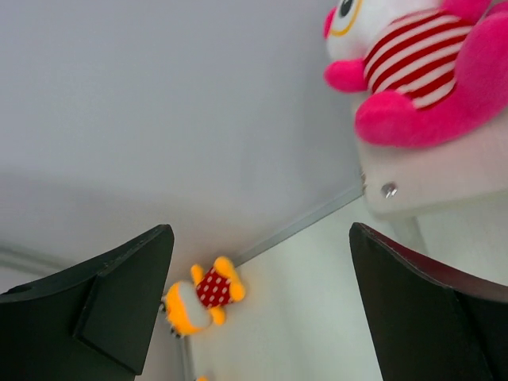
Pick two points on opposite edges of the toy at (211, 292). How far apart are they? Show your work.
Real size ≈ 17.4 cm
Opposite edges: (166, 314), (239, 280)
Apparent size = √((239 − 166)² + (314 − 280)²) = 81 px
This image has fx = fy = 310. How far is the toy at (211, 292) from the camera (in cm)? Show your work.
Depth = focal length × real size / apparent size = 310 × 17.4 / 81 = 66.6 cm
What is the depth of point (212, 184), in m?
0.542
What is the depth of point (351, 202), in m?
0.639
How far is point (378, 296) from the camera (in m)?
0.113
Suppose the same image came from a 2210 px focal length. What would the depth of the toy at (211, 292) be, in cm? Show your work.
Depth = focal length × real size / apparent size = 2210 × 17.4 / 81 = 474.7 cm
